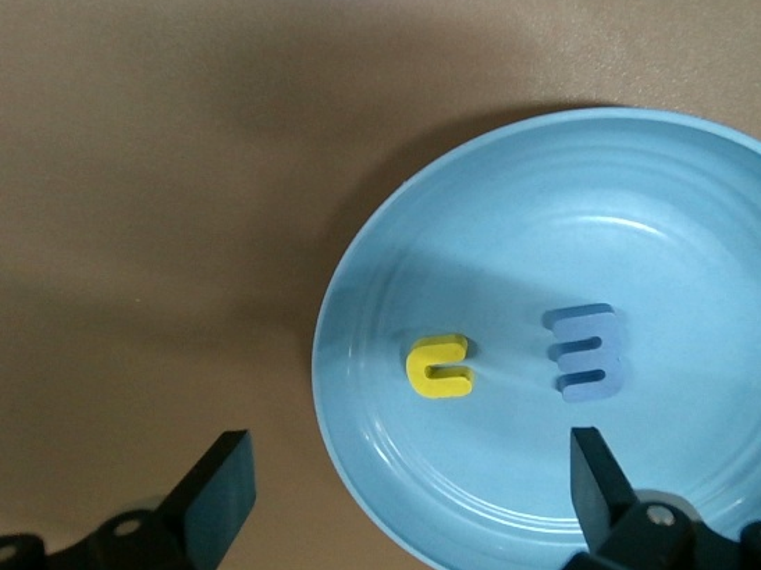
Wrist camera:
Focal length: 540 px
how much do we translate the arm in the plane normal to the approach direction to target the sky-blue plate at (722,210)
=> You'd go 4.1 inches to the right and 2.6 inches up.
how far is the sky-blue plate at (722,210) in front of gripper along the direction its pointing
=> Around 1.0 inches forward.
